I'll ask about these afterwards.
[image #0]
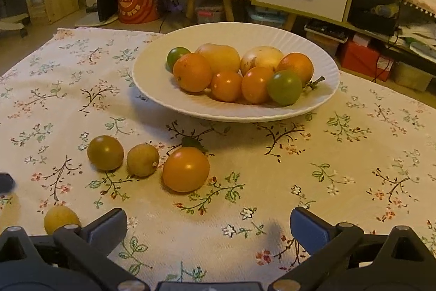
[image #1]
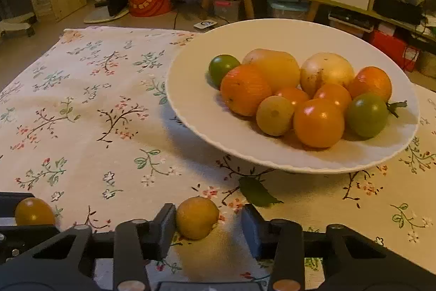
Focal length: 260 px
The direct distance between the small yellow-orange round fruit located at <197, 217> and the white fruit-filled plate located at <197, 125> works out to 56 mm.
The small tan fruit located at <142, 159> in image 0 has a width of 26 mm.
